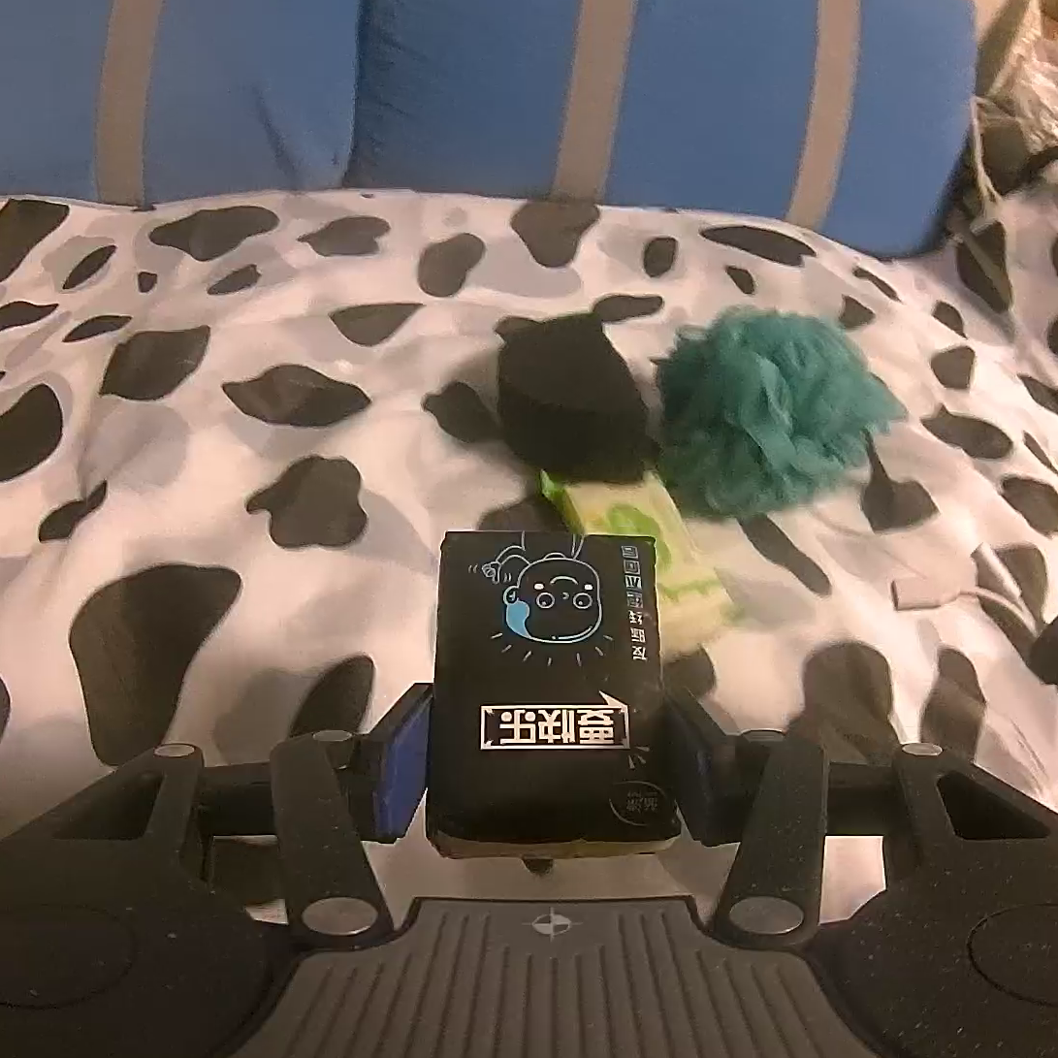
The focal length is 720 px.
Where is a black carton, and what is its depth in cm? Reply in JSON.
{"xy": [548, 689], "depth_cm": 14.0}
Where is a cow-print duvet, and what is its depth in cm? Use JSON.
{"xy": [122, 483], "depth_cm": 30.1}
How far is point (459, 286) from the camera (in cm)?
48.4
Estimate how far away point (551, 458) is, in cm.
34.6
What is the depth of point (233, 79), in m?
0.44
